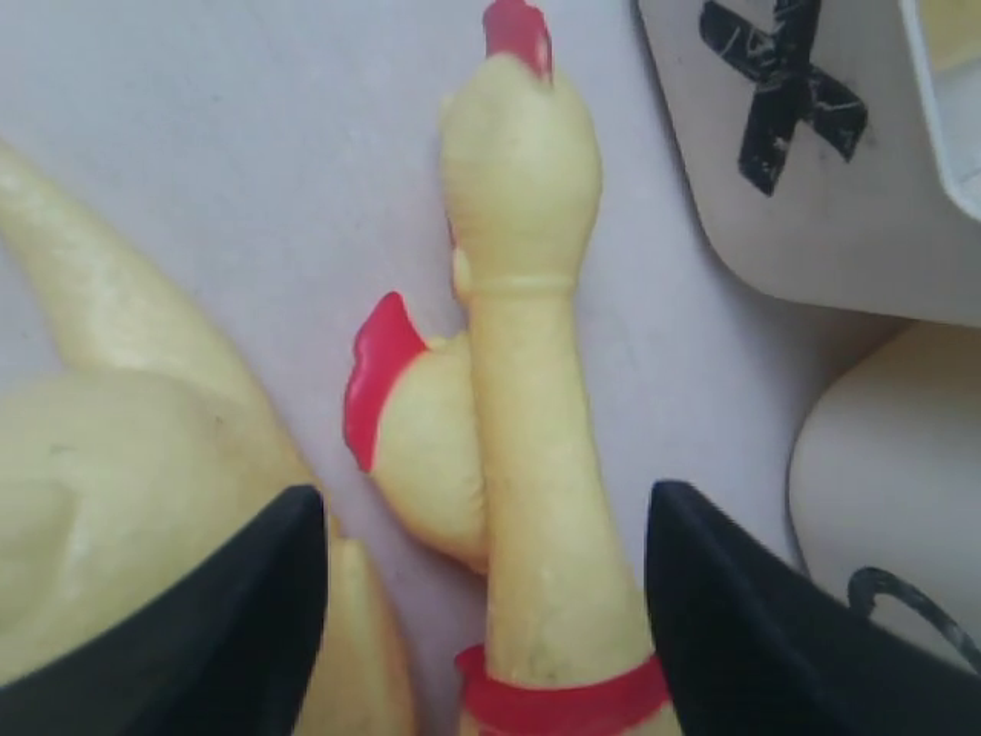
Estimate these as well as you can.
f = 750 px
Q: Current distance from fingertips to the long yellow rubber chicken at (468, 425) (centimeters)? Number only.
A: 6.5
